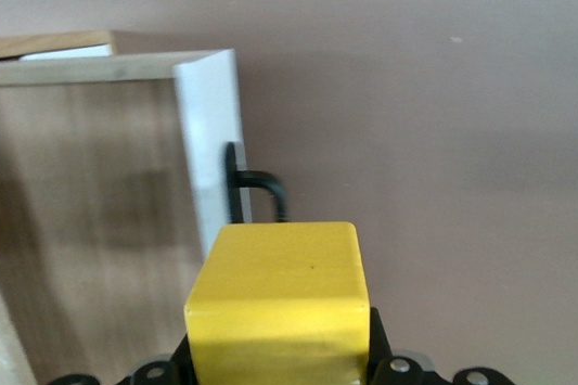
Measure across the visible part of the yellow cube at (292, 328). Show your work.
True size ~ 5.3 cm
Endpoints: (187, 328), (368, 328)
Apparent size = 368 - 187 = 181 px
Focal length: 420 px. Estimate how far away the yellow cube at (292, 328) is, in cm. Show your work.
Depth = focal length * true size / apparent size = 420 * 5.3 / 181 = 12.3 cm
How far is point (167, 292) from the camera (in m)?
0.315
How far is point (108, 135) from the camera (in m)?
0.277
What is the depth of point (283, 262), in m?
0.140
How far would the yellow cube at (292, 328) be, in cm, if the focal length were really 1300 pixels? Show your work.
Depth = focal length * true size / apparent size = 1300 * 5.3 / 181 = 38.1 cm
